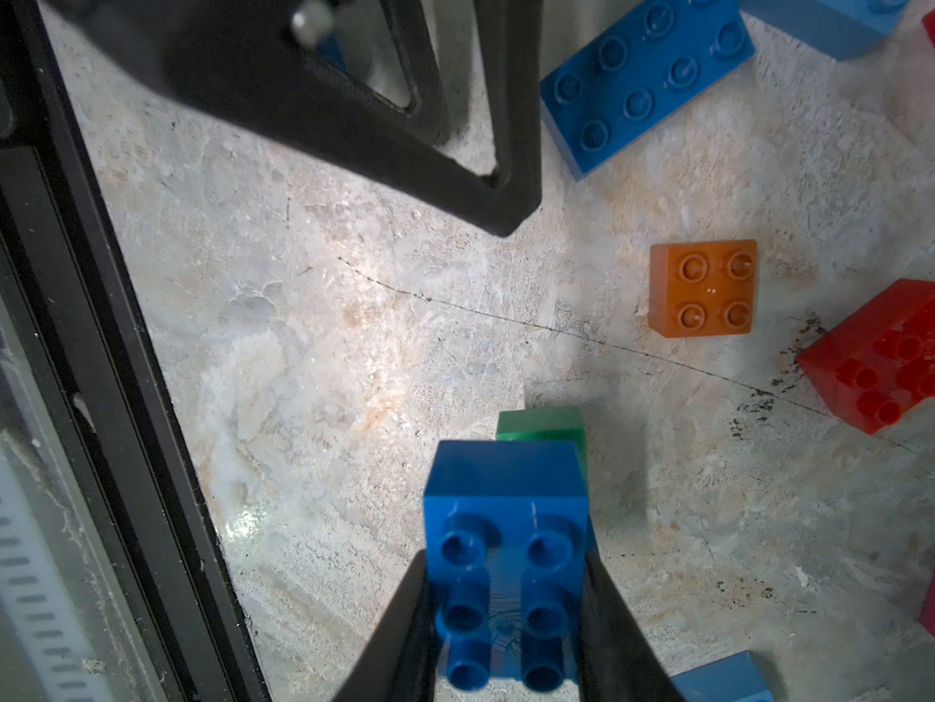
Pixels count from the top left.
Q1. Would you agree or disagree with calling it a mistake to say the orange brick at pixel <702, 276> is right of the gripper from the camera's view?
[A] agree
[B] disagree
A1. B

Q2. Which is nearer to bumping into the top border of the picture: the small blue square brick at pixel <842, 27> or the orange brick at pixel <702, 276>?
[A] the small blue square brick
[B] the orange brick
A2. A

